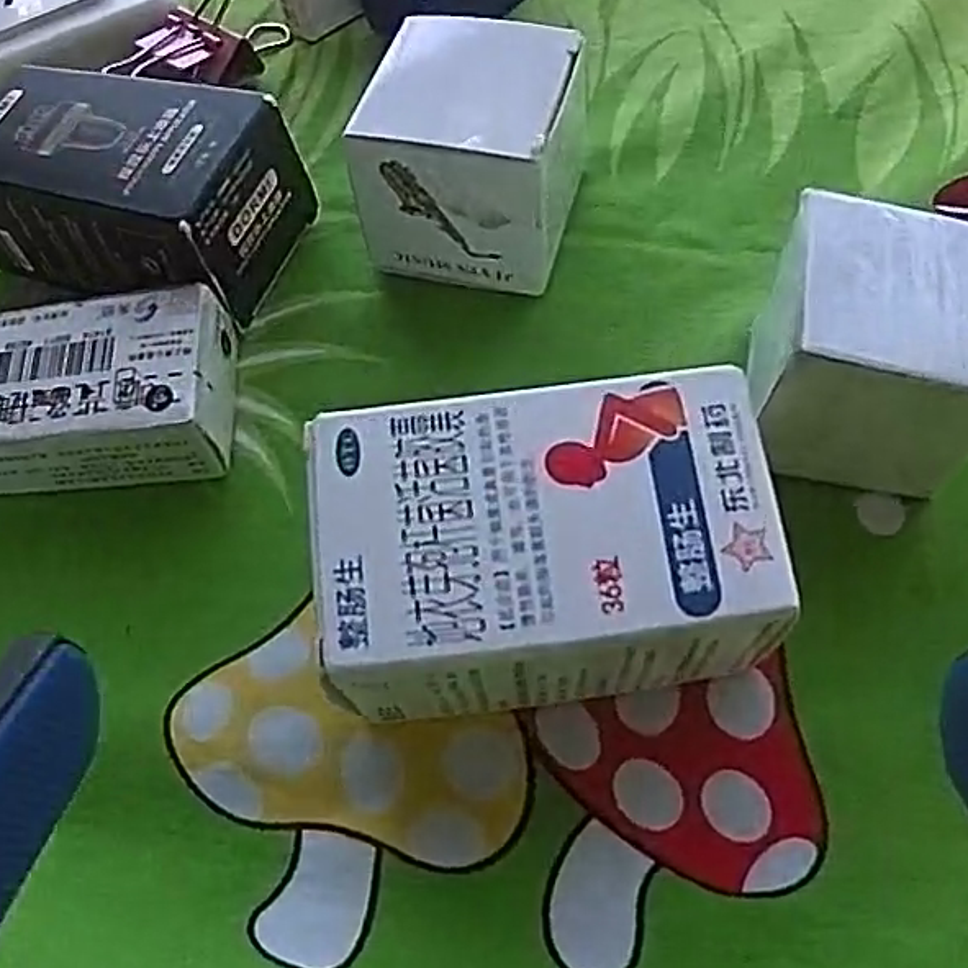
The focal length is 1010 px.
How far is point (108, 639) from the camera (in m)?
0.180
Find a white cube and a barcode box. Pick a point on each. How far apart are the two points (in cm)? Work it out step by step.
White cube: at (464, 169), depth: about 19.0 cm
Barcode box: at (63, 390), depth: about 18.5 cm
Difference in the image plane: about 9.0 cm
Depth difference = 19.0 - 18.5 = 0.5 cm
Distance = sqrt(difference in the image plane^2 + depth difference^2) = sqrt(9.0^2 + 0.5^2) = 9.0 cm
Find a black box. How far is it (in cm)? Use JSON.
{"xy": [128, 185], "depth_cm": 19.6}
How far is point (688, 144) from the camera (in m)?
0.241
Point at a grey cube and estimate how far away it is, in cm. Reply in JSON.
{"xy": [890, 333], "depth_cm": 15.0}
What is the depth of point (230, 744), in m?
0.165
